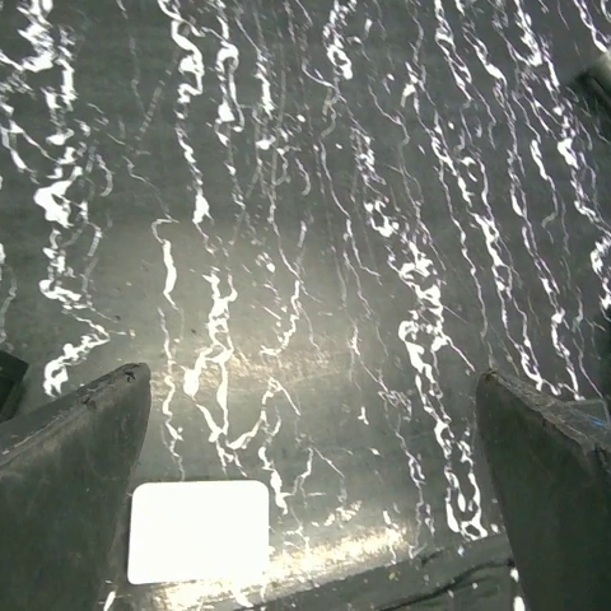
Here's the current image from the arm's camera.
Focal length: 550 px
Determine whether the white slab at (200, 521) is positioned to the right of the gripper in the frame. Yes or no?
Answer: no
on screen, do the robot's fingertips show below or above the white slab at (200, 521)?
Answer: above
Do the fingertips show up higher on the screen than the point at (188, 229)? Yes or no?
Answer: no
